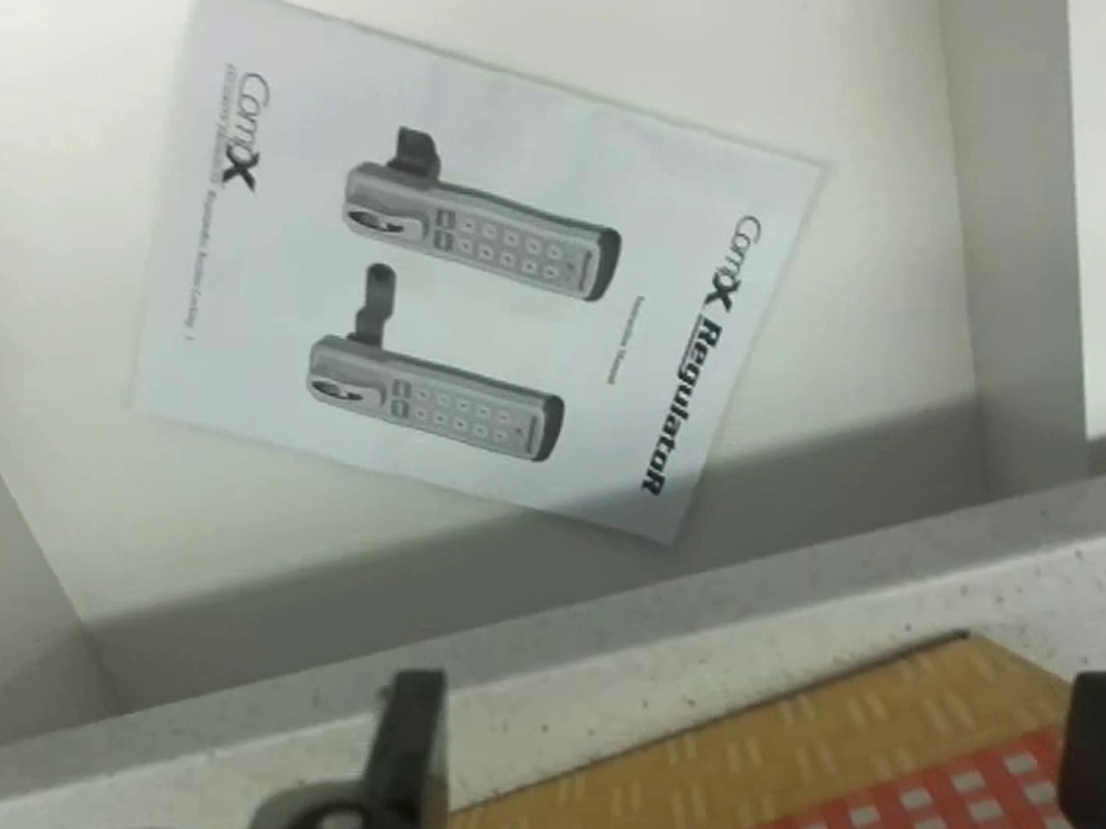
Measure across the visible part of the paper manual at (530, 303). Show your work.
Actual size ≈ 20.7 cm
Opposite edges: (164, 193), (740, 367)
Apparent size = √((740 - 164)² + (367 - 193)²) = 602 px
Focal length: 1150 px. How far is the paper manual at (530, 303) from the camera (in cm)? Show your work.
Distance = focal length × actual size / apparent size = 1150 × 20.7 / 602 = 39.5 cm
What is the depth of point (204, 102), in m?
0.372
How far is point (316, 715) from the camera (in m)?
0.307
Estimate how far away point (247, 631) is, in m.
0.471
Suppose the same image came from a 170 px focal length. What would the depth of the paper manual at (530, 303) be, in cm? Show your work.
Distance = focal length × actual size / apparent size = 170 × 20.7 / 602 = 5.8 cm
